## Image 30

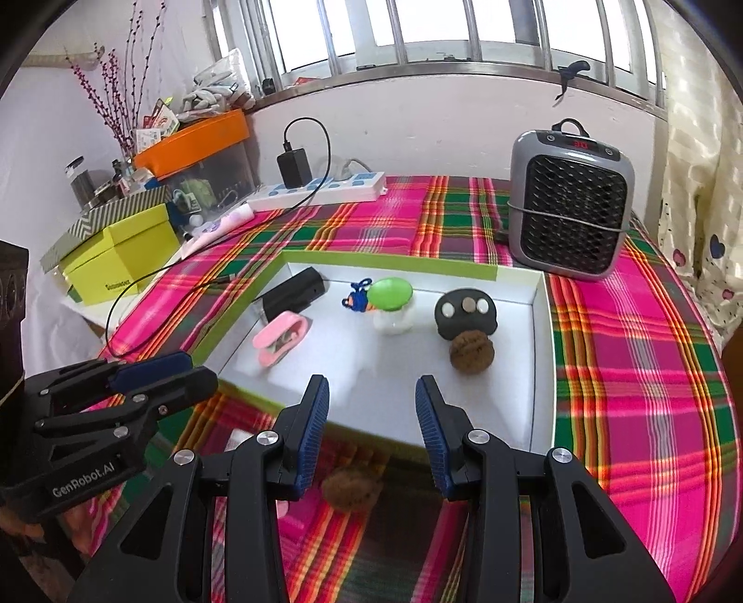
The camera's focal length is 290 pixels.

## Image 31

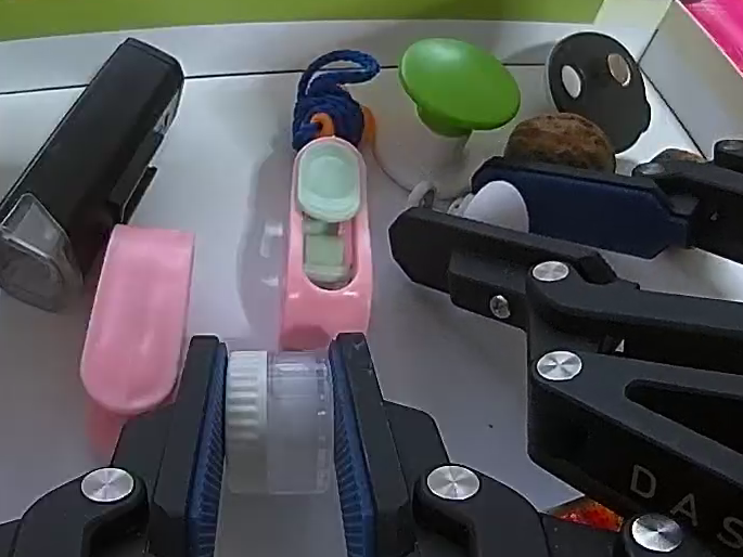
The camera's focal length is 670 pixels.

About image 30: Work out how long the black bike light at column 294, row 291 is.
Somewhere around 59 mm.
